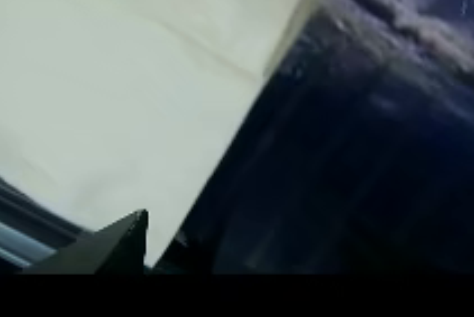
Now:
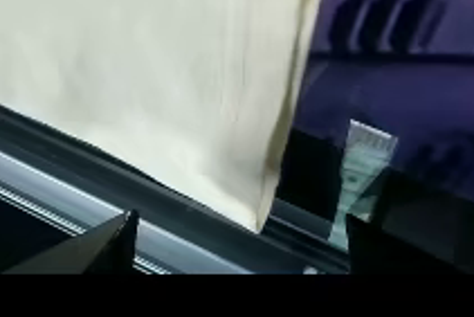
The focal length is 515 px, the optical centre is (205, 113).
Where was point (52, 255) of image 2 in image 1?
on the gripper
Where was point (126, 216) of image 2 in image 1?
on the gripper
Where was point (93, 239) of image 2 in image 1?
on the gripper
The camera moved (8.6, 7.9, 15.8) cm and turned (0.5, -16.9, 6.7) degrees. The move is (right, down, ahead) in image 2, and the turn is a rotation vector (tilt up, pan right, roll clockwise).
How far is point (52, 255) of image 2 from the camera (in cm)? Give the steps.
In image 1: it moves with the camera, so can't triangulate
Depth ≈ 14.6 cm
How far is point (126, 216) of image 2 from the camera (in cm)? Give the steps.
In image 1: it moves with the camera, so can't triangulate
Depth ≈ 18.5 cm
